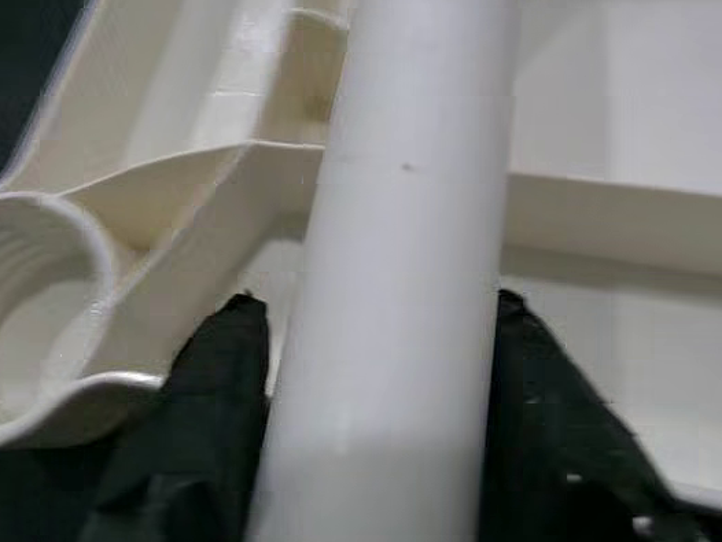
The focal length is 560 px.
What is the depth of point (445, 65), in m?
0.09
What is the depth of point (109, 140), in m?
0.16
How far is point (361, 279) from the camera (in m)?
0.07
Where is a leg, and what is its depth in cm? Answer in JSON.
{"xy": [413, 195], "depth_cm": 7.8}
